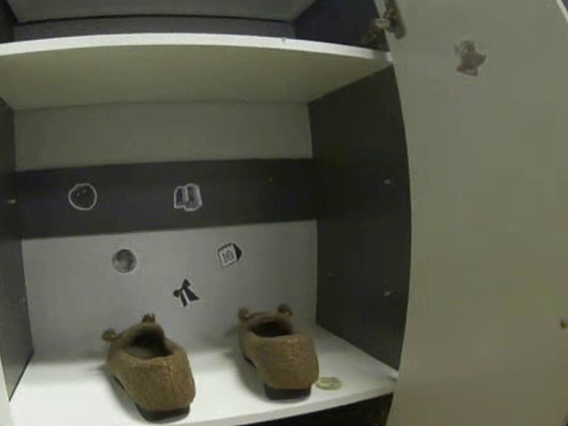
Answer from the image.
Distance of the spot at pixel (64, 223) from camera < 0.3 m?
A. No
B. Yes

A. No

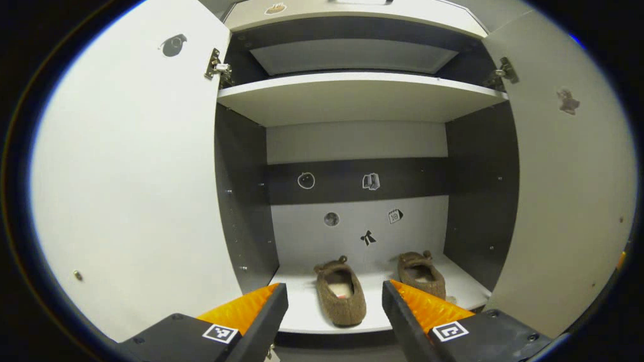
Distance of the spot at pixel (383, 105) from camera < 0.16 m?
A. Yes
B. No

B. No

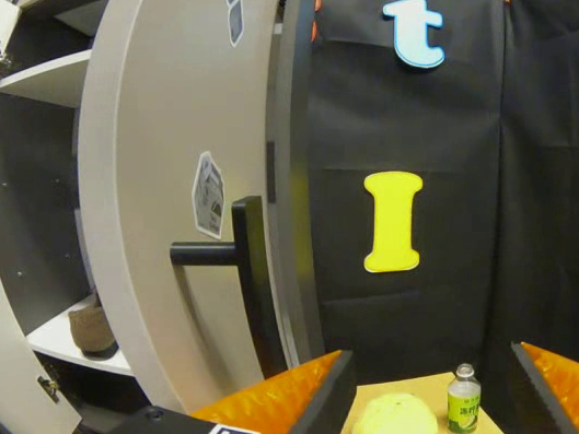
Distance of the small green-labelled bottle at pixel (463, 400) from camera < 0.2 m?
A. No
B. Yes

A. No

